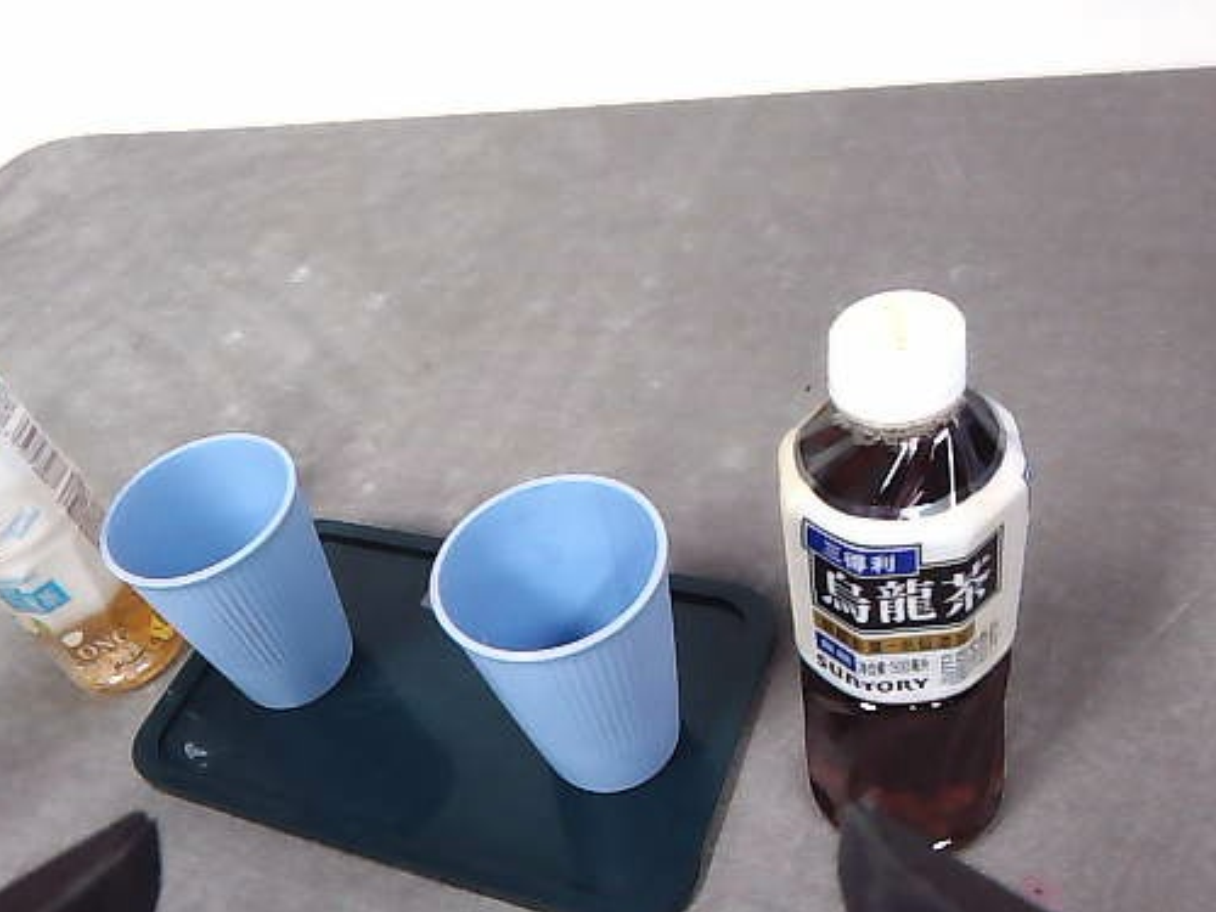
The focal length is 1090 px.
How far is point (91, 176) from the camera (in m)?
0.931
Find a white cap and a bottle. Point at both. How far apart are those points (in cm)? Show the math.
White cap: pixel (898, 346), depth ≈ 25.2 cm
Bottle: pixel (903, 475), depth ≈ 26.1 cm
Gap in the image plane ≈ 2.9 cm
Depth gap = 26.1 - 25.2 = 0.9 cm
Straight-line distance = √(gap in the image plane² + depth gap²) = √(2.9² + 0.9²) = 3.0 cm
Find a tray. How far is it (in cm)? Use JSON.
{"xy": [407, 767], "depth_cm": 45.8}
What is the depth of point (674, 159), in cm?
70.7
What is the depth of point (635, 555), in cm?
38.7
